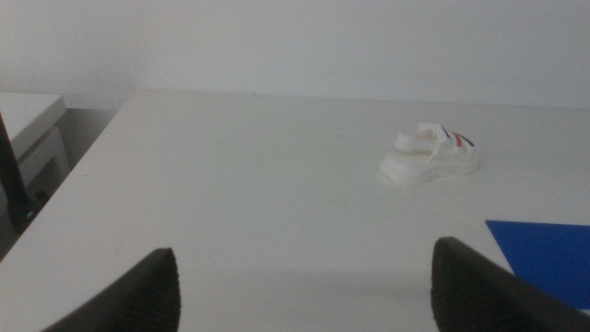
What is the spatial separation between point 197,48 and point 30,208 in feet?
0.997

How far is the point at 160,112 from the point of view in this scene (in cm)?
58.4

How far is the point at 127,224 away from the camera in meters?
0.367

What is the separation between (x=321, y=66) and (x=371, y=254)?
35.1 centimetres

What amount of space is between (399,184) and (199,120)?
0.280 meters

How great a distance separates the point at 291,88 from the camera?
639 mm

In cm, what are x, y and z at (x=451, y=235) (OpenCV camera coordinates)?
(14.4, 6.4, 38.5)

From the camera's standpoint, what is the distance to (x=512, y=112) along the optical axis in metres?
0.667

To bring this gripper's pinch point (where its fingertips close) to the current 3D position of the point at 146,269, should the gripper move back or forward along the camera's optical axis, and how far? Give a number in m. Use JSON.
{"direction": "back", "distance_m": 0.020}

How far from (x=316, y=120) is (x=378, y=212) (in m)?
0.224

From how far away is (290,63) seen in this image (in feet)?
2.033

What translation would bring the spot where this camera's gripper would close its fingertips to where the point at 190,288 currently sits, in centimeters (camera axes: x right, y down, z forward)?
(-8.1, 5.9, 19.1)

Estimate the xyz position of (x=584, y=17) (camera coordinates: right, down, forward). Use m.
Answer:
(0.418, -0.215, 0.599)

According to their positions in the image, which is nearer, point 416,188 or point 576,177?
point 416,188

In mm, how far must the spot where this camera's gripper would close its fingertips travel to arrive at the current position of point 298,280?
211

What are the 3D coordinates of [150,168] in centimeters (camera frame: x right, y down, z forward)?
(-15.5, 0.2, 45.1)

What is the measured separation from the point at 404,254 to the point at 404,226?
0.132 ft

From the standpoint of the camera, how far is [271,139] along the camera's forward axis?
0.529 meters

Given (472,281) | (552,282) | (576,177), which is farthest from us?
(576,177)

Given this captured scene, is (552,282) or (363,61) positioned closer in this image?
(552,282)

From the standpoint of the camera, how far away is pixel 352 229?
1.258ft

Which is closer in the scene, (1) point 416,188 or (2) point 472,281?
(2) point 472,281

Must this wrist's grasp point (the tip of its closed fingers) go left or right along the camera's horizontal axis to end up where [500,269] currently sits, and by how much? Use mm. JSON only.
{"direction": "right", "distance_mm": 43}

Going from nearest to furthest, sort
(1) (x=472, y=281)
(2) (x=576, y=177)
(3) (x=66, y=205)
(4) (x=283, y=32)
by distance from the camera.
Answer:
(1) (x=472, y=281), (3) (x=66, y=205), (2) (x=576, y=177), (4) (x=283, y=32)

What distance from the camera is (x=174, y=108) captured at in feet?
1.963

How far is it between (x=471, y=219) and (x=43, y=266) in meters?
0.375

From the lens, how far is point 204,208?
1.294 feet
